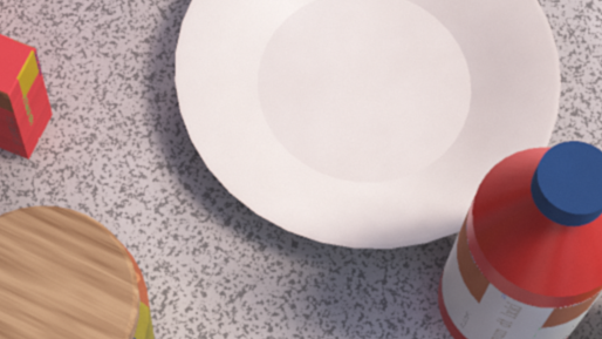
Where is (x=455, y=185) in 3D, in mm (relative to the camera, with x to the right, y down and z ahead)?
(73, 8, 701)

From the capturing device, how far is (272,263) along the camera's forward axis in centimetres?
69.4

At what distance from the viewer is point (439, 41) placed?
740 millimetres

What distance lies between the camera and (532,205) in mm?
570

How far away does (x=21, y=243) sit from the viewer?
1.922 feet

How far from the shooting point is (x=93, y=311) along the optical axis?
576 millimetres

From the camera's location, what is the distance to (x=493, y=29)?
736mm

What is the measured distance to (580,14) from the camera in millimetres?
755

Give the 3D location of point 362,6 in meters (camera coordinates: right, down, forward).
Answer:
(0.031, -0.083, 0.746)

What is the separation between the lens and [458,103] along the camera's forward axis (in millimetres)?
727

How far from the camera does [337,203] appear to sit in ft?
2.284

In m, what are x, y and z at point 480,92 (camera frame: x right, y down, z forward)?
(0.089, -0.038, 0.728)
